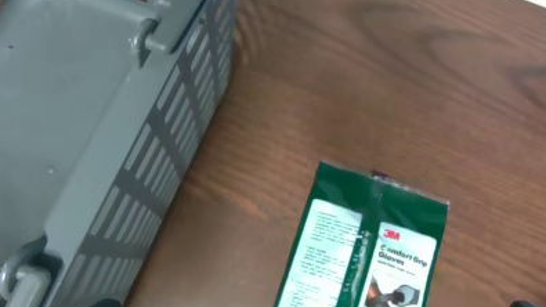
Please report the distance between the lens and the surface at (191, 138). 0.357 metres
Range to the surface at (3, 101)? 0.448 metres
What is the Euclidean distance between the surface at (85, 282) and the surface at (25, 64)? 0.301 metres
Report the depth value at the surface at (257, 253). 0.431 metres
